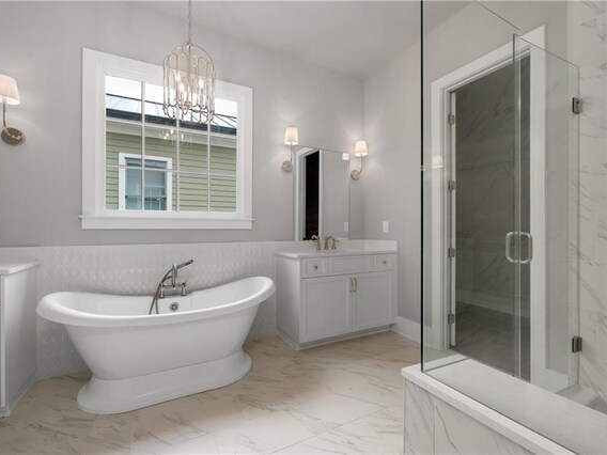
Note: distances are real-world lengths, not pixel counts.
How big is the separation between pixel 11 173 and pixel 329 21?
2.74 meters

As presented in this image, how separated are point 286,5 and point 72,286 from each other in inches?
109

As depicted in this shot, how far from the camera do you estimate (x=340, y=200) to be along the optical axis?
3.46m

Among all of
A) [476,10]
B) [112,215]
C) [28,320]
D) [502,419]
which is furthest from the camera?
[112,215]

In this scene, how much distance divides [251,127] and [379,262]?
1823 millimetres

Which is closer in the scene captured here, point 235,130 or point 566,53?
point 566,53

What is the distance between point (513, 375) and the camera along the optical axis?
134cm

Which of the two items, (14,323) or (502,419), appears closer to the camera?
(502,419)

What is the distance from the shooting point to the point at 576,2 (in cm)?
171

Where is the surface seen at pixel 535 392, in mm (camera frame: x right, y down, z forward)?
(763, 542, 1025)

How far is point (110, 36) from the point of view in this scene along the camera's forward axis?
2412 mm

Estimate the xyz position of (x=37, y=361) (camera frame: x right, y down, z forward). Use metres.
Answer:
(-1.87, 0.94, 2.16)

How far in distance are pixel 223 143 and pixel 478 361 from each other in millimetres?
2634

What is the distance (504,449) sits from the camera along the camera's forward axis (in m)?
0.79

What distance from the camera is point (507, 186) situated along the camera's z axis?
170 cm

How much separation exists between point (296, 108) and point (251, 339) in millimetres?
2366

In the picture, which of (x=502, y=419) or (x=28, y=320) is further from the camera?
(x=28, y=320)

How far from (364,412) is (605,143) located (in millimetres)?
1863

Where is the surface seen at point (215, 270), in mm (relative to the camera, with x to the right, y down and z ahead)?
(-800, 392, 2800)

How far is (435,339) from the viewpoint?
1214 millimetres

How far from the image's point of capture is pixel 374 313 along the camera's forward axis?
307 centimetres

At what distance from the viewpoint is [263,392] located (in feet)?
6.55

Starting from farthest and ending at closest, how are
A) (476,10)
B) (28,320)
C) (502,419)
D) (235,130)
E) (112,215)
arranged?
(235,130), (112,215), (28,320), (476,10), (502,419)
